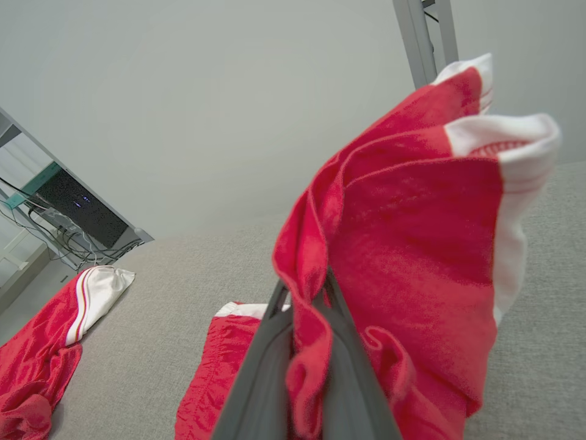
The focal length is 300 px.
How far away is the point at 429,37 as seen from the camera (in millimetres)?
428

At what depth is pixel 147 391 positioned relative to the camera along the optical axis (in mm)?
279

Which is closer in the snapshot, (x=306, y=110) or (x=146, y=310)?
(x=146, y=310)

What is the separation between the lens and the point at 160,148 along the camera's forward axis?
2.486 feet

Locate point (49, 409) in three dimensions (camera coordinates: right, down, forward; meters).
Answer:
(-0.259, 0.202, 0.315)

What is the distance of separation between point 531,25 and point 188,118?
61.5 cm

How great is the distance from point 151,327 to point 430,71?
527 mm

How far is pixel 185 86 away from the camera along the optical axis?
60.6 centimetres

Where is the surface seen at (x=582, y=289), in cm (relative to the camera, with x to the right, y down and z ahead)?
(17.6, 4.2, 17.2)

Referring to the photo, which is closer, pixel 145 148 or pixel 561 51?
pixel 561 51

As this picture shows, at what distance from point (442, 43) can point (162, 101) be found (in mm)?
544

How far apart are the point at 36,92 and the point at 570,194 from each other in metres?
1.037

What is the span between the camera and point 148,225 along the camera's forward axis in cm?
105.8

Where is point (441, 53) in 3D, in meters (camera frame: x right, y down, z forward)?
(0.222, -0.249, 0.436)

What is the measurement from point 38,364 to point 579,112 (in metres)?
0.822

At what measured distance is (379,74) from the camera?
0.475m

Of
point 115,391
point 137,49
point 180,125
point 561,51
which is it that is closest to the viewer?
point 115,391

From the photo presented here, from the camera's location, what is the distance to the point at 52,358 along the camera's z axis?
0.384 meters

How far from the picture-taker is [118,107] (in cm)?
69.5

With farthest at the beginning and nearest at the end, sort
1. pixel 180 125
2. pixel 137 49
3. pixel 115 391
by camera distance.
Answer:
pixel 180 125, pixel 137 49, pixel 115 391

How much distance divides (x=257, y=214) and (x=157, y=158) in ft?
0.979

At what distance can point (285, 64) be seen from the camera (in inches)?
20.18

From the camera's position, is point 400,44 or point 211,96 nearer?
point 400,44
